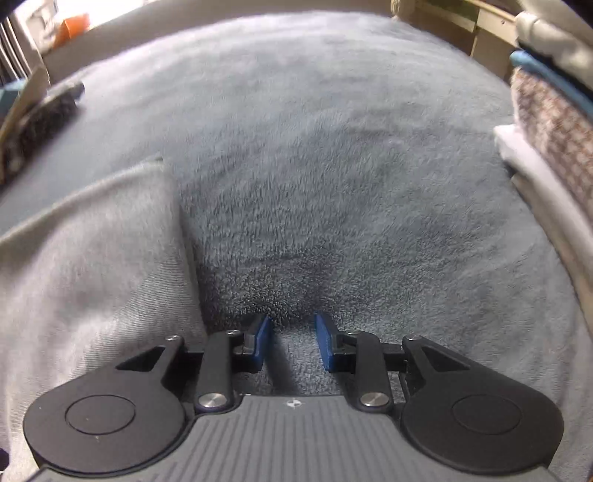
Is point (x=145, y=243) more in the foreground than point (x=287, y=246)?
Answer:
yes
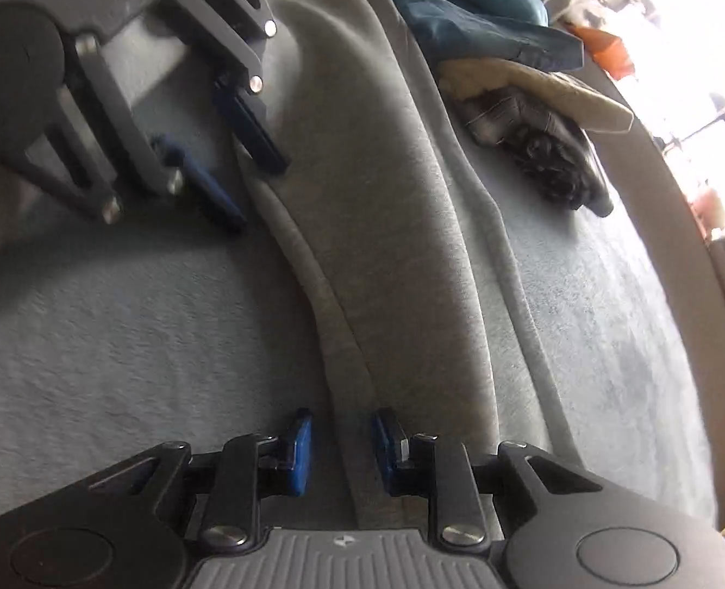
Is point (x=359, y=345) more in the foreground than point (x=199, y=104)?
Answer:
yes
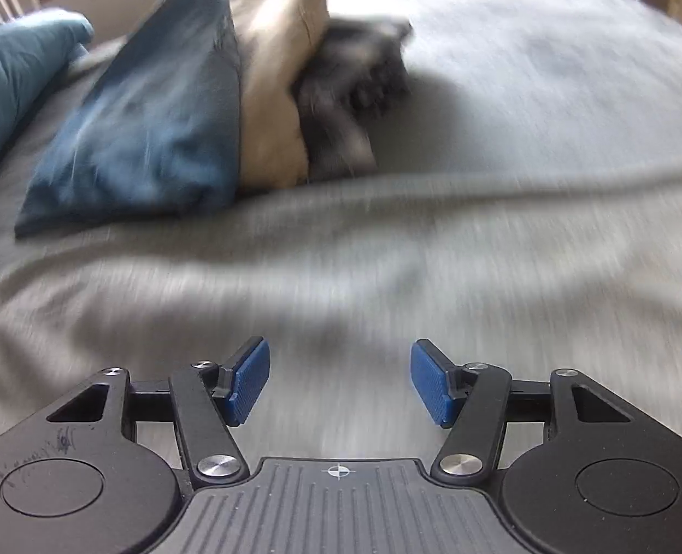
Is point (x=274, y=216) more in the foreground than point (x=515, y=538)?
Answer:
no
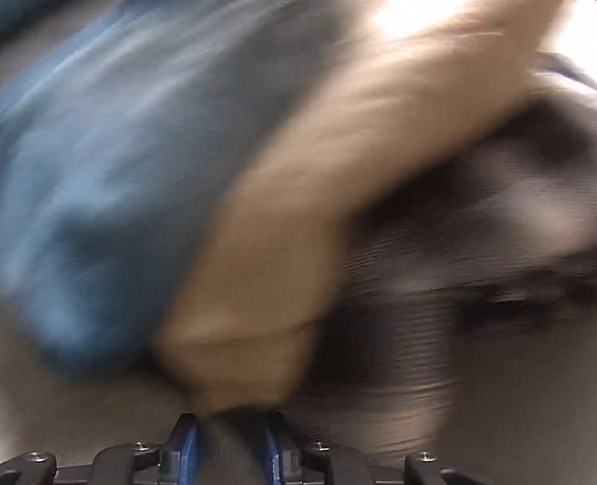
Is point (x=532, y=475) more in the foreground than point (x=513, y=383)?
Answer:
yes
